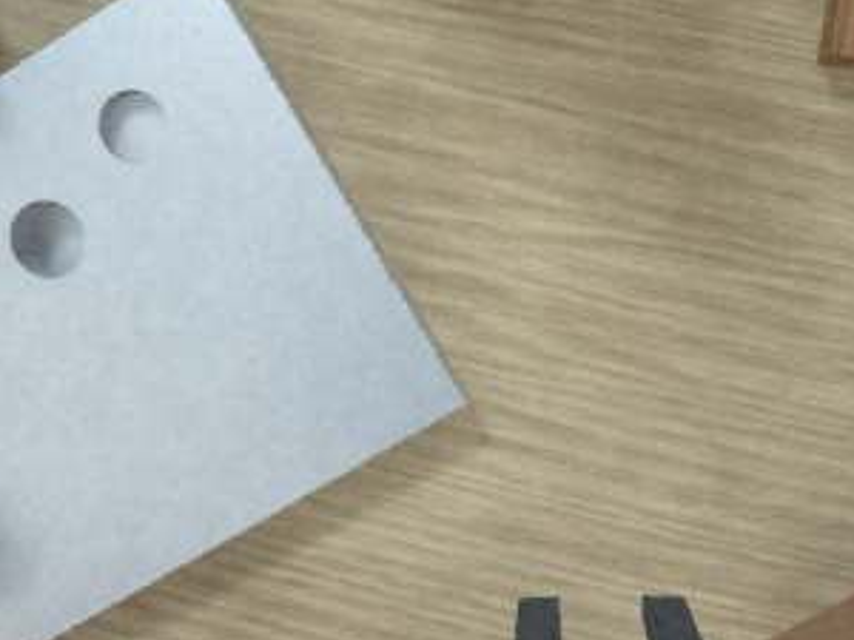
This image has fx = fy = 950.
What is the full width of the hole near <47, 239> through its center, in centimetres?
1.7 cm
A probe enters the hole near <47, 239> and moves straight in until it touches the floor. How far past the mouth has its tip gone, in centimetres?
0.9 cm
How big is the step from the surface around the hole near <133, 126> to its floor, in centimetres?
0.5 cm
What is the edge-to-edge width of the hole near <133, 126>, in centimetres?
1.5 cm
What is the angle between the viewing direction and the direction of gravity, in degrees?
8°
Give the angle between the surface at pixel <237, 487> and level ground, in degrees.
0°
